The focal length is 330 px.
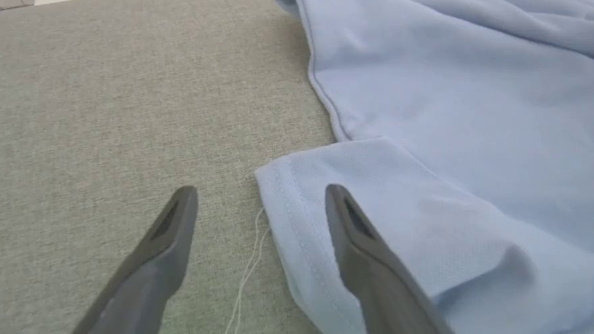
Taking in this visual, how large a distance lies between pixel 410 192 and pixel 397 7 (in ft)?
0.356

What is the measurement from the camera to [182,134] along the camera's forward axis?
0.535 ft

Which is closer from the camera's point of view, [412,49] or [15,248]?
[15,248]

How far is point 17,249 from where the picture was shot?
126 mm

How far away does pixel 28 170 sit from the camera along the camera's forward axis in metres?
0.144

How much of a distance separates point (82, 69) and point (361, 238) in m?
0.193

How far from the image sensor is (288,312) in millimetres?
127

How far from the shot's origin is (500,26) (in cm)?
20.3

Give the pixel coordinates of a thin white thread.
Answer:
(240, 292)

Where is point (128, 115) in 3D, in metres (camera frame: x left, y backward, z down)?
(0.091, -0.167, -0.029)

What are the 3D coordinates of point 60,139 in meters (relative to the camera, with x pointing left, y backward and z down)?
(0.124, -0.155, -0.015)

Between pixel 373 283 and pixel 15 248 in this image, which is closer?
pixel 373 283

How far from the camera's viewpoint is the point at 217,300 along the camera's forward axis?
0.126m

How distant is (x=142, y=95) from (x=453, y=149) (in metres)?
0.166

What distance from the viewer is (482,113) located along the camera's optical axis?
185mm

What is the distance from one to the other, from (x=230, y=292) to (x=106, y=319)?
0.235 ft

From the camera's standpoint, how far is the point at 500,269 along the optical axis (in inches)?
4.90
